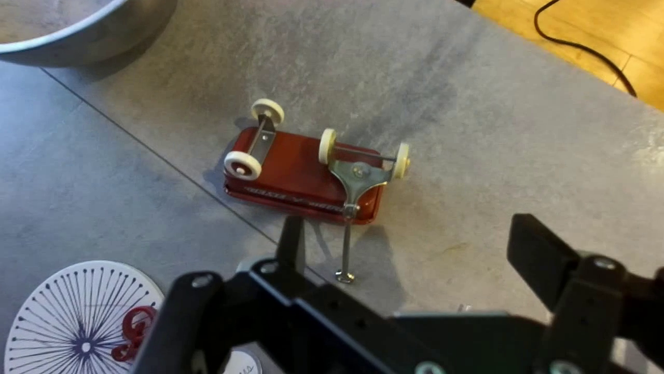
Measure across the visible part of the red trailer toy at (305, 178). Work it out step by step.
Real size: about 9.9 cm
Opposite edges: (234, 142), (376, 214)
Size in the image = sqrt((376 - 234)^2 + (214 - 142)^2) = 159 px
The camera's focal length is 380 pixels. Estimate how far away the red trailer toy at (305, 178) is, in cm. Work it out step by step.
Distance from the camera = focal length * real size / size in the image = 380 * 9.9 / 159 = 23.7 cm
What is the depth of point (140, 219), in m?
0.256
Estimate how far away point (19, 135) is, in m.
0.276
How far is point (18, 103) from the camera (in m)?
0.283
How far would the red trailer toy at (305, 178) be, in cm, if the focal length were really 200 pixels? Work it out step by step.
Distance from the camera = focal length * real size / size in the image = 200 * 9.9 / 159 = 12.5 cm
